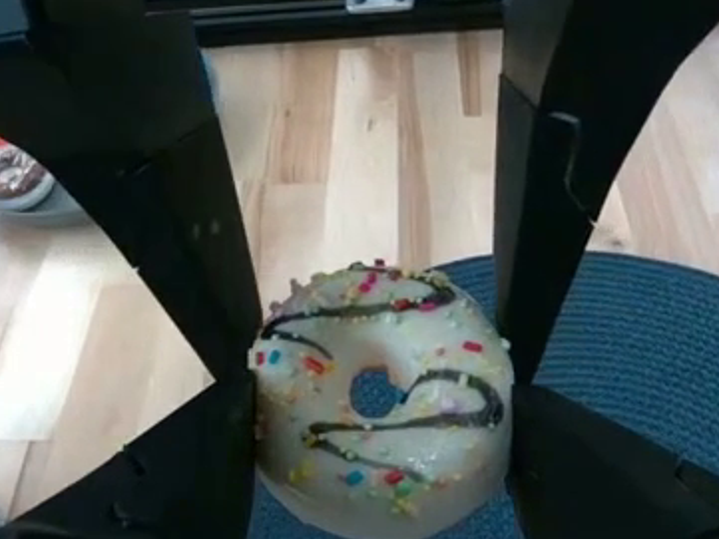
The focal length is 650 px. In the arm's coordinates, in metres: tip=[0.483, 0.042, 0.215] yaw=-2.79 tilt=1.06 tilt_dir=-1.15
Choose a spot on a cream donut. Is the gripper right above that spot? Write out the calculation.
Cream donut: at (377, 476)
Spot straight below the gripper: (387, 403)
Offset right in the picture ~ -0.002 m
Offset up in the picture ~ -0.016 m
Picture right, in the arm's axes = (cos(yaw), sin(yaw)) = (cos(-2.79), sin(-2.79)) = (-0.939, -0.344)
Picture up, in the arm's axes = (-sin(yaw), cos(yaw)) = (0.344, -0.939)
Move = offset right * picture right + offset up * picture up = -0.002 * (-0.939, -0.344) + (-0.016) * (0.344, -0.939) = (-0.004, 0.016) m
Goal = tip + move = (0.483, 0.042) + (-0.004, 0.016) = (0.479, 0.058) m
Length of the move = sqrt((-0.004)**2 + 0.016**2) = 0.016 m
Lined up (within 0.02 m)? 0.016 < 0.02, so yes
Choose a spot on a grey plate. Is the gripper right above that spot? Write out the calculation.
Grey plate: at (54, 213)
Spot straight below the gripper: (387, 403)
Offset right in the picture ~ -0.198 m
Offset up in the picture ~ 0.238 m
Picture right, in the arm's axes = (cos(yaw), sin(yaw)) = (cos(-2.79), sin(-2.79)) = (-0.939, -0.344)
Picture up, in the arm's axes = (-sin(yaw), cos(yaw)) = (0.344, -0.939)
Move = offset right * picture right + offset up * picture up = -0.198 * (-0.939, -0.344) + 0.238 * (0.344, -0.939) = (0.268, -0.155) m
Goal = tip + move = (0.483, 0.042) + (0.268, -0.155) = (0.751, -0.113) m
Length of the move = sqrt(0.268**2 + (-0.155)**2) = 0.310 m
Lined up (within 0.02 m)? 0.310 >= 0.02, so no
